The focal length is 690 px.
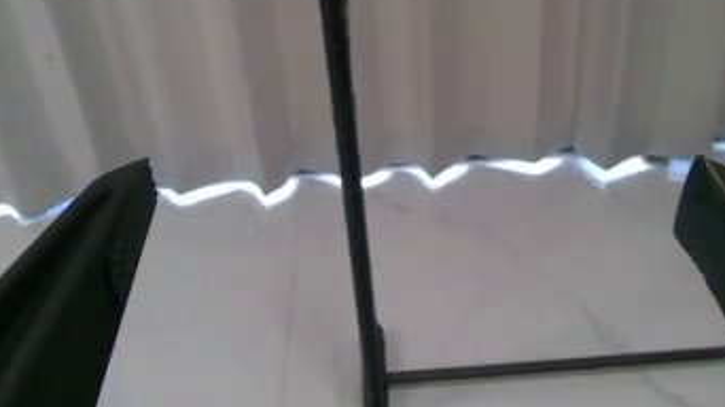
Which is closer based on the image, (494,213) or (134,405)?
(134,405)

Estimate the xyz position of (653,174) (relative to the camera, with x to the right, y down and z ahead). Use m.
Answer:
(0.655, -0.063, 1.556)

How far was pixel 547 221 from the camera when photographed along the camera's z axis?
1.430 m

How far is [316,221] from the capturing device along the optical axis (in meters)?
1.471

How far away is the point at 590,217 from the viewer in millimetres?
1437

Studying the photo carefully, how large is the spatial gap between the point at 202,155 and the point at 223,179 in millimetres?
85

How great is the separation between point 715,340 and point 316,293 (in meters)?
0.676

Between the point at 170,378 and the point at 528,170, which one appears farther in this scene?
the point at 528,170

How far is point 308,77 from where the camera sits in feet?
4.656

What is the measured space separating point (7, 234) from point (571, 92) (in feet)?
4.037

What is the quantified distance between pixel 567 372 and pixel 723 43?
78.4 cm

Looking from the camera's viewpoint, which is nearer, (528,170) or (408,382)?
(408,382)

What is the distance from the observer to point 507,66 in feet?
4.643

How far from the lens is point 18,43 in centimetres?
129.3

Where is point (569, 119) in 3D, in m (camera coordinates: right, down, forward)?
(0.459, -0.184, 1.536)

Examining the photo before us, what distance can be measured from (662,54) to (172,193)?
42.43 inches

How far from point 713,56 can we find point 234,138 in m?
1.001

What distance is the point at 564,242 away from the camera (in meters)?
1.365

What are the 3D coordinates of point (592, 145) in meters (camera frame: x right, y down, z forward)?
(0.510, -0.127, 1.536)

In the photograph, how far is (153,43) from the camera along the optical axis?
4.365 feet

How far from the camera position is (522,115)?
4.859ft
